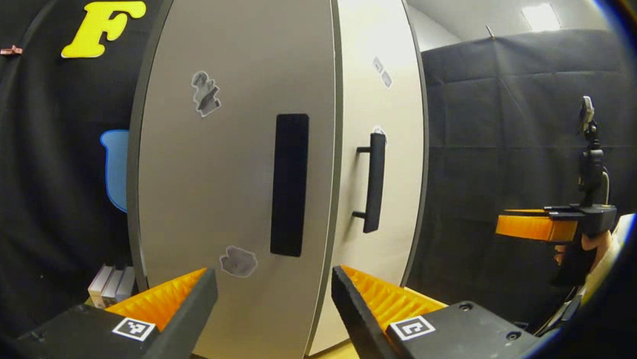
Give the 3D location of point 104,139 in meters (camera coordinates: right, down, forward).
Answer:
(-0.685, -0.130, 0.563)

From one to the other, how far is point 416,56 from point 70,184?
1072mm

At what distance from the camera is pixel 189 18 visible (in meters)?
0.25

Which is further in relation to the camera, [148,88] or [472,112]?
[472,112]

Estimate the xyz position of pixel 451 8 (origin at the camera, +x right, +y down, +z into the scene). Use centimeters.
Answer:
(144.5, -178.7, 157.3)

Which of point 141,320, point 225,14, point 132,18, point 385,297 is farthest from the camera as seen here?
point 132,18

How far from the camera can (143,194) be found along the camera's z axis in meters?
0.28

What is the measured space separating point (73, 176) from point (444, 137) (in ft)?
5.20

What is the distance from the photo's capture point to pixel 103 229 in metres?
0.59

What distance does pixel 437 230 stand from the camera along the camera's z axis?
1147 millimetres

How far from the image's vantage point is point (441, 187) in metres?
1.14

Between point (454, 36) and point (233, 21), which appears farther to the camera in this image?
point (454, 36)

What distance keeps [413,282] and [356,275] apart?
1.33 meters

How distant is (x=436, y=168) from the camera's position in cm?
116.3

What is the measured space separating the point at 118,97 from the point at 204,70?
1.995 feet

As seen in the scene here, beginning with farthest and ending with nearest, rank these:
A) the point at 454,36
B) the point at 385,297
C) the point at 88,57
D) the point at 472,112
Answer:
the point at 454,36 > the point at 472,112 > the point at 88,57 > the point at 385,297

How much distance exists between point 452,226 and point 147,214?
1238mm

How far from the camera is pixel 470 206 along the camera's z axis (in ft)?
3.37

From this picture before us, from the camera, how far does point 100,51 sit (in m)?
0.47

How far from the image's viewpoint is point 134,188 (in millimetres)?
281

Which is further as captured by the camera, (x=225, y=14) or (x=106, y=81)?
(x=106, y=81)

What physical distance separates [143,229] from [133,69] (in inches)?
27.19

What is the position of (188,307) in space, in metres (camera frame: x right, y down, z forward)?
(-0.058, 0.074, 0.092)
